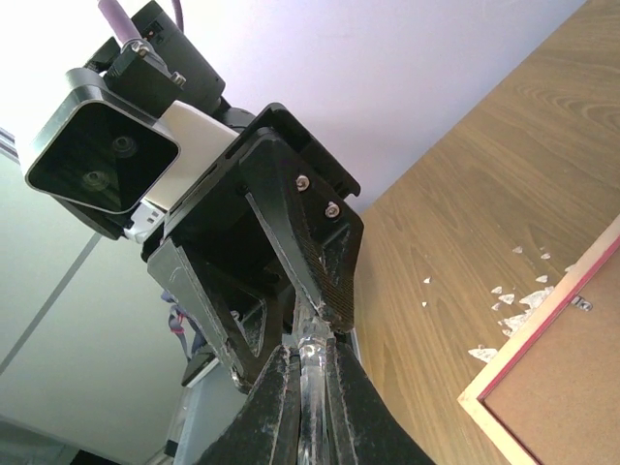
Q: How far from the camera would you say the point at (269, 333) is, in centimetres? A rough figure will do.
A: About 16 centimetres from the camera.
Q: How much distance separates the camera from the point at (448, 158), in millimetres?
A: Its depth is about 643 millimetres.
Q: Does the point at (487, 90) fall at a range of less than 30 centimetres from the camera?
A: no
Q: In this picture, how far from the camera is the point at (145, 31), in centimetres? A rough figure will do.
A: Roughly 19 centimetres from the viewpoint.
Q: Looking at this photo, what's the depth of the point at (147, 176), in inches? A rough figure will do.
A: That's 6 inches.
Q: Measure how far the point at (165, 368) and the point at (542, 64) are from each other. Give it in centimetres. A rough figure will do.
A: Just about 117 centimetres.
